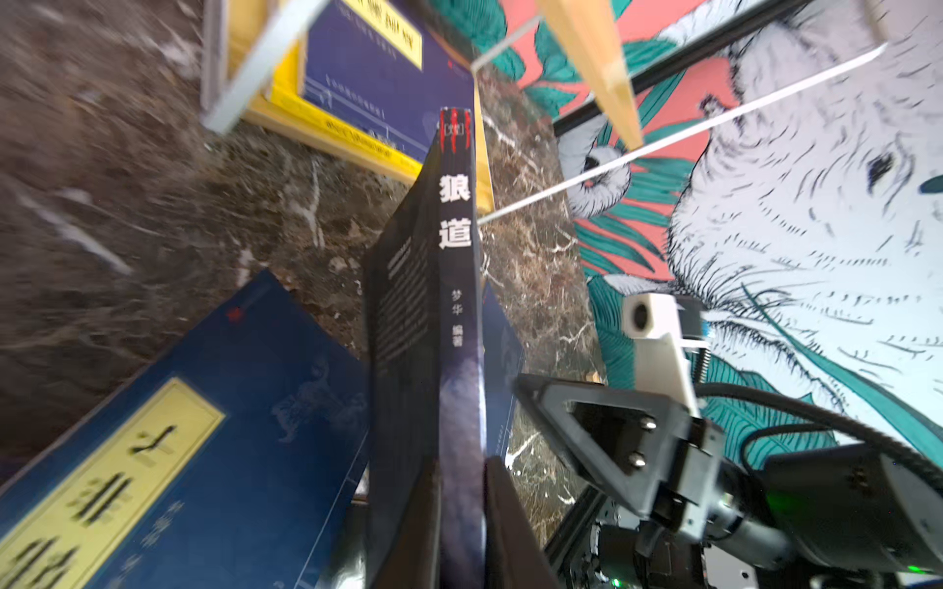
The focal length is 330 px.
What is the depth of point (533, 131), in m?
0.69
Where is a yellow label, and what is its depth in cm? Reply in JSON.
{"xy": [73, 550], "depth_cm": 12.1}
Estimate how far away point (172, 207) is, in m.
0.20
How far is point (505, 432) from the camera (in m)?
0.37
